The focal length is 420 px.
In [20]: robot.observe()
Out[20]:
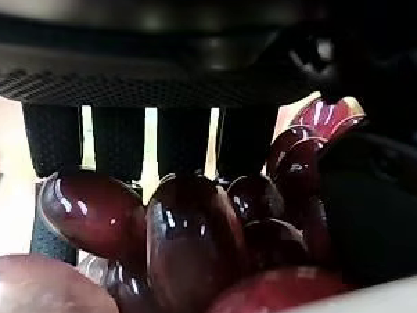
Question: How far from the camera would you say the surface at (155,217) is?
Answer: approximately 3.2 inches

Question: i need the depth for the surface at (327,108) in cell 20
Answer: approximately 5.2 inches

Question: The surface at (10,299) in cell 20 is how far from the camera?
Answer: approximately 2.6 inches

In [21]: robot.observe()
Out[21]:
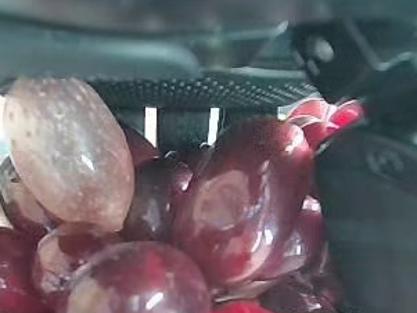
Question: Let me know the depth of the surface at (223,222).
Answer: approximately 2.5 inches

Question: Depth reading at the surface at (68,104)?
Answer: approximately 2.5 inches

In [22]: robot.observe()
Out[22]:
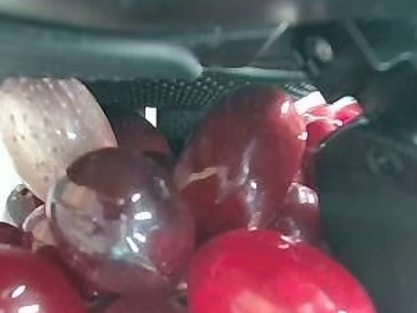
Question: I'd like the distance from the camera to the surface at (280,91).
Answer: approximately 2.9 inches

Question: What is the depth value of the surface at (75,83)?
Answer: approximately 2.7 inches

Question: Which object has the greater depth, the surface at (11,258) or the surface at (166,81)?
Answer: the surface at (166,81)

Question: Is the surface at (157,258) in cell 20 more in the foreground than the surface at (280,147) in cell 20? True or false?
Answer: true

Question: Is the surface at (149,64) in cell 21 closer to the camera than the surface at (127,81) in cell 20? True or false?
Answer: true

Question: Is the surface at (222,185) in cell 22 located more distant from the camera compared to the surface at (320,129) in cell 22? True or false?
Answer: false

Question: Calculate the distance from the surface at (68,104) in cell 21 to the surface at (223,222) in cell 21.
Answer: approximately 1.2 inches

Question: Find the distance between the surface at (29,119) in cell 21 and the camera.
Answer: approximately 2.5 inches

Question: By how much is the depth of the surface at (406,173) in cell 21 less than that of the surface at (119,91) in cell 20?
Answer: 0.8 inches

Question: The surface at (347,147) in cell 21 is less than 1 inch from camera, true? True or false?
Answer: false

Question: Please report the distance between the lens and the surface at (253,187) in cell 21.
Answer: approximately 2.5 inches

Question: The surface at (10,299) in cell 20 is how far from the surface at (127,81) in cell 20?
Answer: approximately 1.7 inches

